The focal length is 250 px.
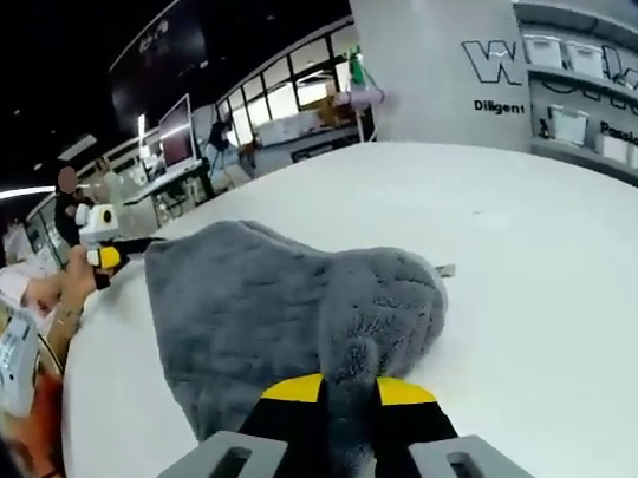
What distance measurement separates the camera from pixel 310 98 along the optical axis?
12.913 feet

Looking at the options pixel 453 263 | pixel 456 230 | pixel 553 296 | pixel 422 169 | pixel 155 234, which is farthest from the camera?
pixel 155 234

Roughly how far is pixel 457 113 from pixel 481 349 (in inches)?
102.27

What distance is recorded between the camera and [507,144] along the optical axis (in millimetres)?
1741

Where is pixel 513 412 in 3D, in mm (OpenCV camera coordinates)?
(110, 98, 84)

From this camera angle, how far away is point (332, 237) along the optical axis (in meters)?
0.32

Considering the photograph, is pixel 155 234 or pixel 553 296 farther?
pixel 155 234

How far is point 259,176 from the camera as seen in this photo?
273.6 centimetres

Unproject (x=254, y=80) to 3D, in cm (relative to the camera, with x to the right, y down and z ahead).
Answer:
(-152.4, -358.8, 469.7)

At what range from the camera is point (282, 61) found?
3.90 meters

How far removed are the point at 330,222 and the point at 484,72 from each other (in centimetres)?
245.9

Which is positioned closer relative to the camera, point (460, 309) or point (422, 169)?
point (460, 309)

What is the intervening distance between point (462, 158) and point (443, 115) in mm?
2037

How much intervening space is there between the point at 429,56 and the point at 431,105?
0.56 meters

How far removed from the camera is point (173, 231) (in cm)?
56.7

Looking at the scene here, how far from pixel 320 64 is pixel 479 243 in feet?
14.10

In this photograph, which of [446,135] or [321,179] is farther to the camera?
[446,135]

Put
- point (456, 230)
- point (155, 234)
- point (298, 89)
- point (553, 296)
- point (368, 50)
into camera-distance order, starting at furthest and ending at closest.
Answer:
point (298, 89) > point (368, 50) > point (155, 234) > point (456, 230) > point (553, 296)

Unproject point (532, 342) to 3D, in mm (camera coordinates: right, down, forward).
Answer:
(149, 70, 116)

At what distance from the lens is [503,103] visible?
1576 mm

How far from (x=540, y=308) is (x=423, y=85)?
2.66 meters

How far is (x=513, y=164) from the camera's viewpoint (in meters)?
0.48

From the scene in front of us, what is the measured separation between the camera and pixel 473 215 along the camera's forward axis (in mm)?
291
